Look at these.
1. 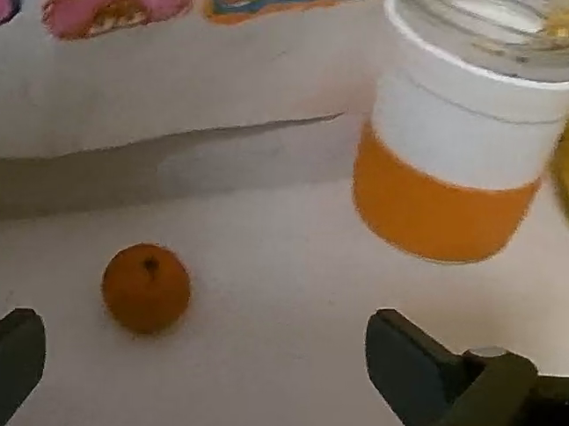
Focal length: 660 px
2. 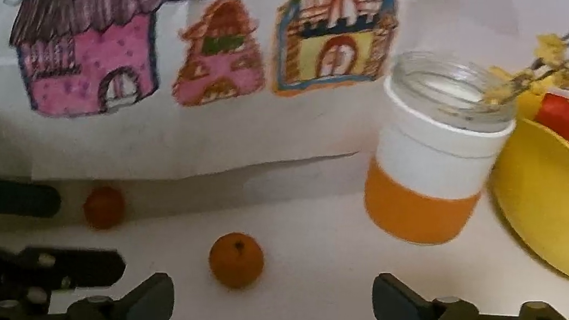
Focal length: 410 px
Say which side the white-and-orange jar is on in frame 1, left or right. right
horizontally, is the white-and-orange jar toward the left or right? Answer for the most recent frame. right
